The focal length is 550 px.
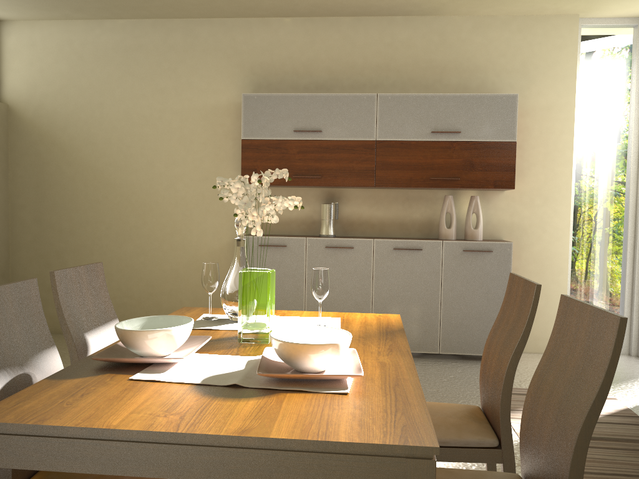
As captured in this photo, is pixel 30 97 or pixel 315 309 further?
pixel 30 97

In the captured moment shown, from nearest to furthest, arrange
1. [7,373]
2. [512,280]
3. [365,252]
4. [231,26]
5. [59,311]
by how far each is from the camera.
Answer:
[7,373] < [59,311] < [512,280] < [365,252] < [231,26]

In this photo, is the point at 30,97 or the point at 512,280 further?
the point at 30,97

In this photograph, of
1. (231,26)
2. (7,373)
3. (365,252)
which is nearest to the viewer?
(7,373)

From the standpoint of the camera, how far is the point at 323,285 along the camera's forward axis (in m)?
2.13

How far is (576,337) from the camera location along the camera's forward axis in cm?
149

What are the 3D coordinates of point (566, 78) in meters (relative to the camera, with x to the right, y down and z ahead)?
(2.16, -1.40, 4.84)

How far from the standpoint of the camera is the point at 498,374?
197 centimetres

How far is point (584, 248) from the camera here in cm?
501

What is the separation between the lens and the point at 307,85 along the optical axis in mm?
5042

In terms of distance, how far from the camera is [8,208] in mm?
5340

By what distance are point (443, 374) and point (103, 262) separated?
10.8ft

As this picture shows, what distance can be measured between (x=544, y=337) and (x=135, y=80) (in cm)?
444

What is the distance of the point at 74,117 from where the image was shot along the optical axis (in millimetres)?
5252

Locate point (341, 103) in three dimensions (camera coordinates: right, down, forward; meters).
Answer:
(0.18, -1.15, 4.69)

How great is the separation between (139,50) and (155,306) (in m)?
2.41

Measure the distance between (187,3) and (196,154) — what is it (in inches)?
51.3

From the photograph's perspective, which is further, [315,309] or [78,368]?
[315,309]

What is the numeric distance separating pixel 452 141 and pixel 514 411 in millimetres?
2214

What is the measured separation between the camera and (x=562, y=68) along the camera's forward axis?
15.9 feet

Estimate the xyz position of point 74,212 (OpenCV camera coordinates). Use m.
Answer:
(-2.35, -0.25, 5.30)

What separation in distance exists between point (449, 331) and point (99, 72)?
3984 millimetres

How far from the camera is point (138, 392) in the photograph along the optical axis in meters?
1.38
